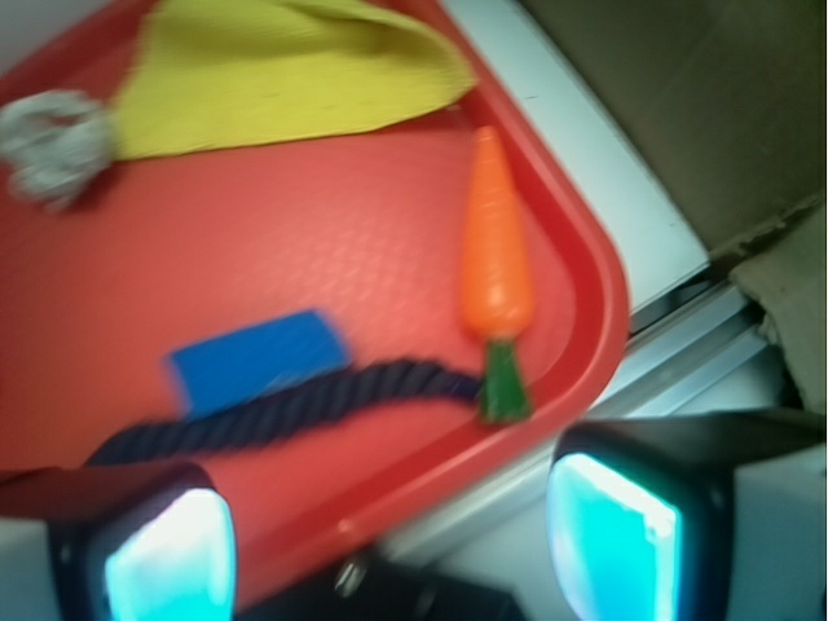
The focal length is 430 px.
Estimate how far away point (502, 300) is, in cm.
16.7
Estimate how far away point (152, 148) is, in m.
0.207
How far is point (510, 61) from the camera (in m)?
0.213
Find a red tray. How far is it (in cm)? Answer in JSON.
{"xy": [179, 251], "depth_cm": 19.8}
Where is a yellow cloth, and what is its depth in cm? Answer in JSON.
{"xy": [230, 71], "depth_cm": 21.1}
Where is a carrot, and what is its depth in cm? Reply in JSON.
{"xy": [498, 294], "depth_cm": 16.8}
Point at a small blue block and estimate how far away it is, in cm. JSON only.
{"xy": [242, 365], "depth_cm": 17.1}
